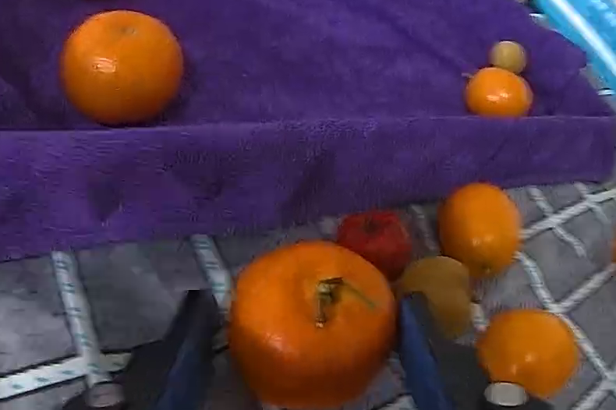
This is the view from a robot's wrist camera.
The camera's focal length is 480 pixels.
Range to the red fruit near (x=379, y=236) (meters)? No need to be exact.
Roughly 0.14 meters.
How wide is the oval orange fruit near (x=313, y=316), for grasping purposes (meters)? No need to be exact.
I'd put it at 0.04 meters.
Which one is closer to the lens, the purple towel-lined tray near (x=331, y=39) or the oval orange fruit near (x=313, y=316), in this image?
The oval orange fruit is nearer.
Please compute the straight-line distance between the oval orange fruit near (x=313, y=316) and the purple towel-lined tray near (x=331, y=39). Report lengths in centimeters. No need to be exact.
I get 17 centimeters.
